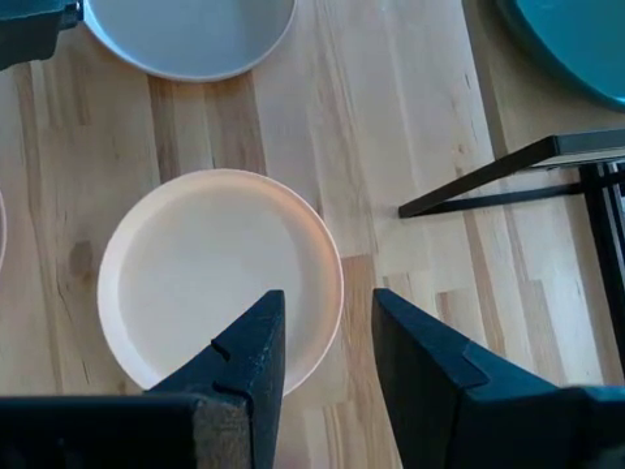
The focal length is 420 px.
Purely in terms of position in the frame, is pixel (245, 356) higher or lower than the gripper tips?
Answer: Lower.
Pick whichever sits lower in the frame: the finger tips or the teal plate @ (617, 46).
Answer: The finger tips.
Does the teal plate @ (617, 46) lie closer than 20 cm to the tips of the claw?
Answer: No.
